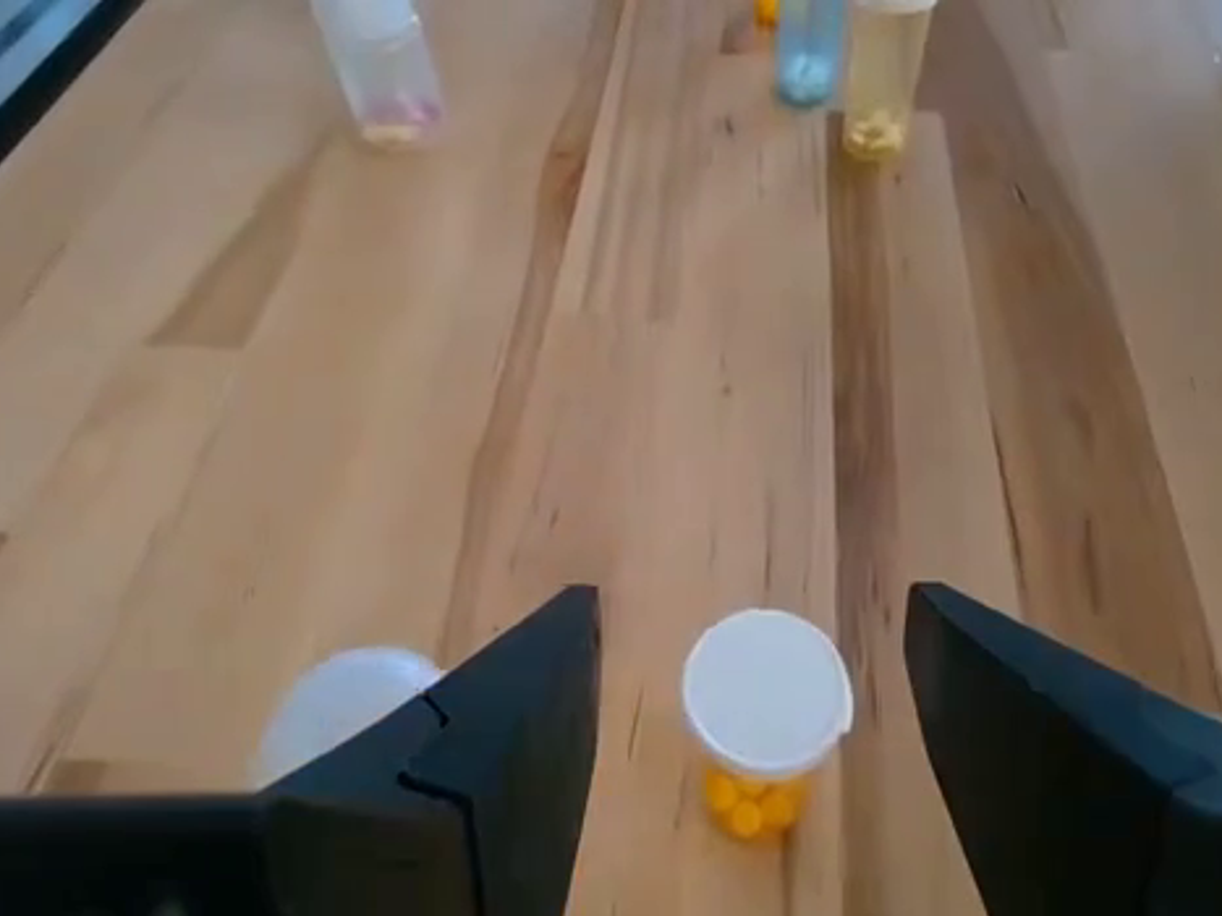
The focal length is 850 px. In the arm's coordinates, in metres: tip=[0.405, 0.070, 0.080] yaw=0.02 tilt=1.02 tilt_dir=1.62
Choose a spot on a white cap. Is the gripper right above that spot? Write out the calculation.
White cap: at (765, 681)
Going straight down, the gripper lands at: (764, 697)
Offset right in the image ≈ 0.000 m
Offset up in the image ≈ 0.003 m
Image right, in the arm's axes = (cos(yaw), sin(yaw)) = (cos(0.02), sin(0.02)) = (1.000, 0.020)
Image up, in the arm's axes = (-sin(yaw), cos(yaw)) = (-0.020, 1.000)
Move = offset right * image right + offset up * image up = 0.000 * (1.000, 0.020) + 0.003 * (-0.020, 1.000) = (0.000, 0.003) m
Goal = tip + move = (0.405, 0.070) + (0.000, 0.003) = (0.405, 0.073) m
Length of the move = sqrt(0.000^2 + 0.003^2) = 0.003 m
Lined up (within 0.02 m)? 0.003 < 0.02, so yes
